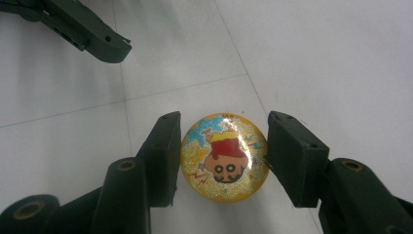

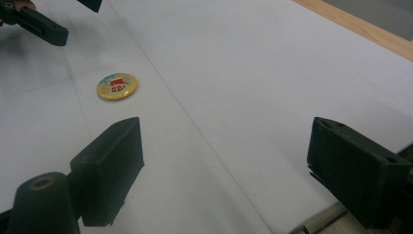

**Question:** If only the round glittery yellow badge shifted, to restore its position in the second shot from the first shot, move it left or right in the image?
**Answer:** Left.

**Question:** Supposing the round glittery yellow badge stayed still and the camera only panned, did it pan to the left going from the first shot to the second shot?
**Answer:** No.

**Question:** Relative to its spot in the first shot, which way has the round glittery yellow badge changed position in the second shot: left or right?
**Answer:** Left.

